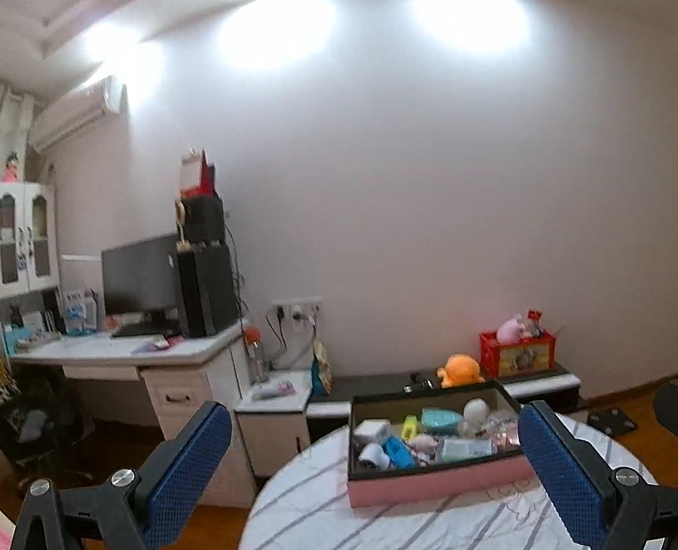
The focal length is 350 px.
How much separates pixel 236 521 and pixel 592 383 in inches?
77.19

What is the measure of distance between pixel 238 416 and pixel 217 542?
55.1 cm

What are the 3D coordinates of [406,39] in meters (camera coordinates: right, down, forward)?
(0.309, -1.221, 1.459)

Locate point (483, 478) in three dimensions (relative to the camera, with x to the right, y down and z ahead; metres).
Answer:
(0.183, 0.264, 0.364)

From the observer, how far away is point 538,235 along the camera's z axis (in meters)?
1.481

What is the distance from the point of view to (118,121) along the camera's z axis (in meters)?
1.652

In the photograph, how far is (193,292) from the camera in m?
1.306

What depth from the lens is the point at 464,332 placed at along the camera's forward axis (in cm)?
155.2

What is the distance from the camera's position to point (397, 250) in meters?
1.553

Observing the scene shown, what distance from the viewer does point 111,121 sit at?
1658 mm

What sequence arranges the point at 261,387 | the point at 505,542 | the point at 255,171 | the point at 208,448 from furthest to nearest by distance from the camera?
the point at 255,171, the point at 261,387, the point at 505,542, the point at 208,448

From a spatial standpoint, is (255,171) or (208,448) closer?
(208,448)

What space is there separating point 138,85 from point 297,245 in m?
1.473

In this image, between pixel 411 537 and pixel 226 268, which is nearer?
pixel 411 537

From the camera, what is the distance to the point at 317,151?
5.092 feet

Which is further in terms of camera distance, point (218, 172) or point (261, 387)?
point (218, 172)

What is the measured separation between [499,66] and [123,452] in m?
3.039

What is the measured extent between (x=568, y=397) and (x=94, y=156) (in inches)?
112.91

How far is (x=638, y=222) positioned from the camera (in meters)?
1.402

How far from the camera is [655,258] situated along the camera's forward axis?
1402 millimetres

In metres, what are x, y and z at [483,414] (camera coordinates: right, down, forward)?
(0.220, 0.212, 0.466)

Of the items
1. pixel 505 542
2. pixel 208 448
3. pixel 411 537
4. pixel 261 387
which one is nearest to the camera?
pixel 208 448

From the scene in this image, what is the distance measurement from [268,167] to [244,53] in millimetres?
708
